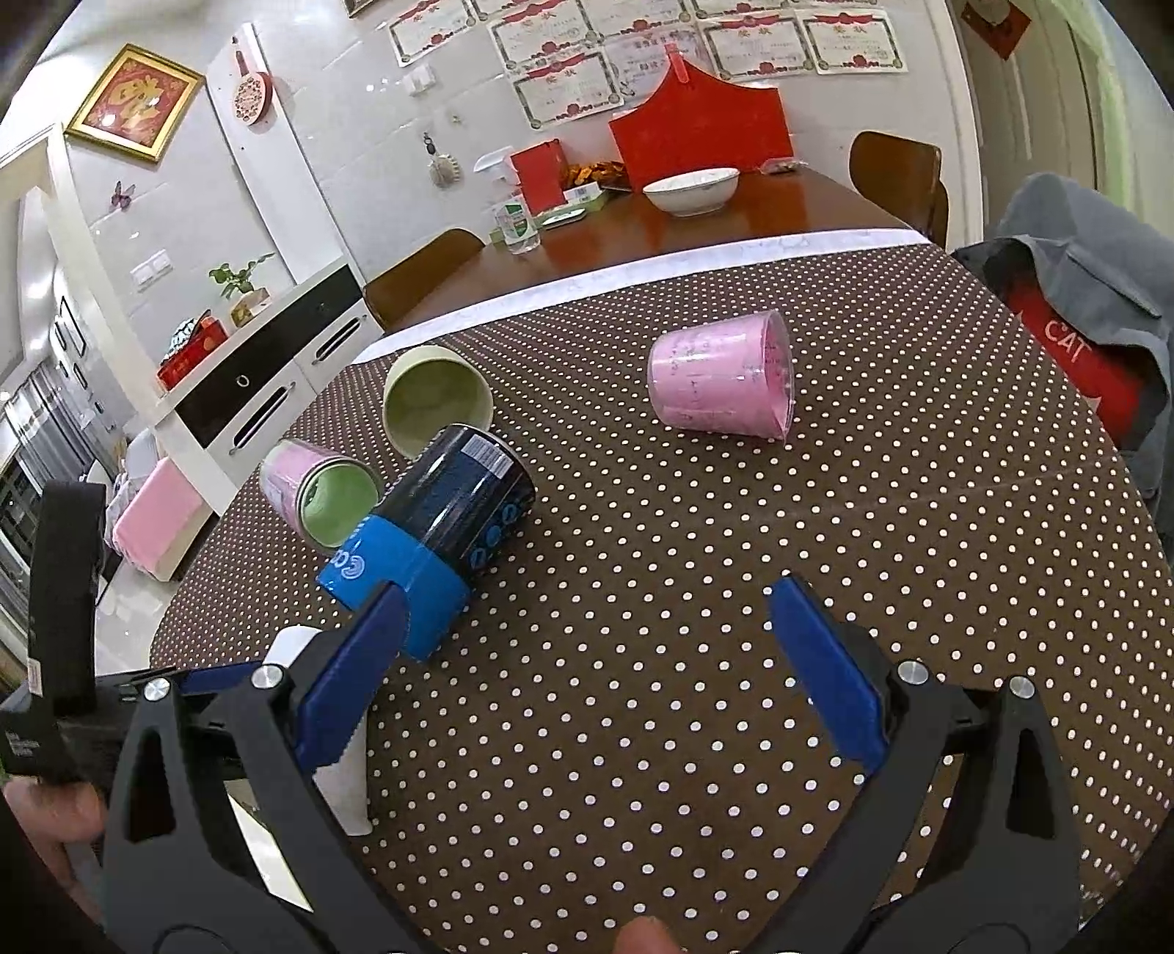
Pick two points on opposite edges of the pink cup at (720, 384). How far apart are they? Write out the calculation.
Real span ≈ 5.7 cm
Endpoints: (714, 322), (726, 432)
Apparent span = √((726 − 714)² + (432 − 322)²) = 111 px
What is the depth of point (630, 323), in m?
0.397
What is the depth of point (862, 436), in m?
0.212
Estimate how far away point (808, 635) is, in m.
0.088
